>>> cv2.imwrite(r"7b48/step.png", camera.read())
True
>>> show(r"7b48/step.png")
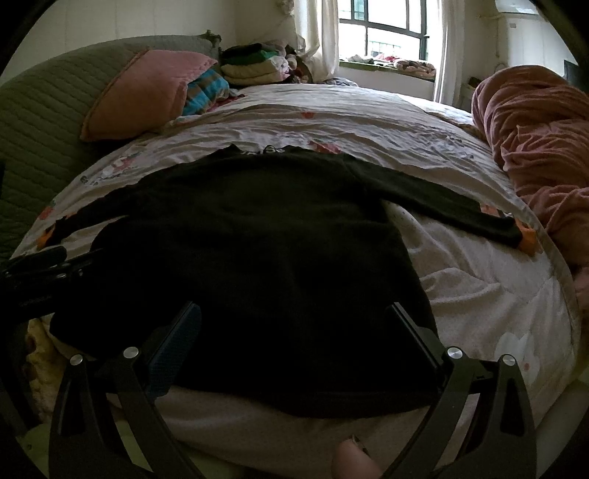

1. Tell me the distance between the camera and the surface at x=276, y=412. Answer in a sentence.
The surface at x=276, y=412 sits about 0.127 m away.
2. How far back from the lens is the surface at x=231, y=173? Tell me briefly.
0.382 m.
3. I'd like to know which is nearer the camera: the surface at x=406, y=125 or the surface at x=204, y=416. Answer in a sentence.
Pretty sure it's the surface at x=204, y=416.
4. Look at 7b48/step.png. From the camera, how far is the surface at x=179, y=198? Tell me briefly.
0.332 m or so.
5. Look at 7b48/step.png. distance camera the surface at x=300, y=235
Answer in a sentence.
I'd estimate 0.246 m.
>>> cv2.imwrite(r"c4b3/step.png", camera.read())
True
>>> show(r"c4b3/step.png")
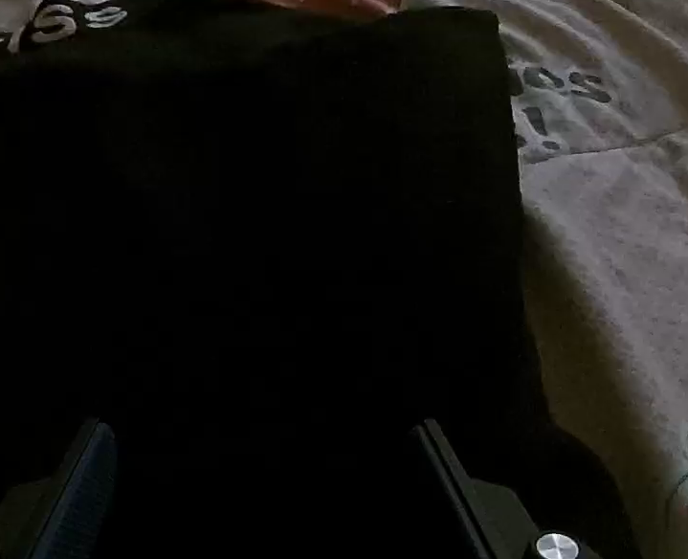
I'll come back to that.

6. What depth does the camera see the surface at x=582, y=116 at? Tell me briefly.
Somewhere near 0.193 m.
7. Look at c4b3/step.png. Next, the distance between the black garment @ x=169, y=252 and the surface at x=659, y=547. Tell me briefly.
roughly 0.135 m
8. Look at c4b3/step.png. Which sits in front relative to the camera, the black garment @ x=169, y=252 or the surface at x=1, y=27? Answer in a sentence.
The nearer one is the black garment @ x=169, y=252.
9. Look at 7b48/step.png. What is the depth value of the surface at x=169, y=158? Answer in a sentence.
Its depth is about 0.474 m.
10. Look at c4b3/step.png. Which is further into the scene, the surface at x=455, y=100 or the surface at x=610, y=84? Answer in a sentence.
The surface at x=610, y=84 is the farther one.
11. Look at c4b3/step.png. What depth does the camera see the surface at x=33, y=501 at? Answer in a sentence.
The depth is 0.080 m.
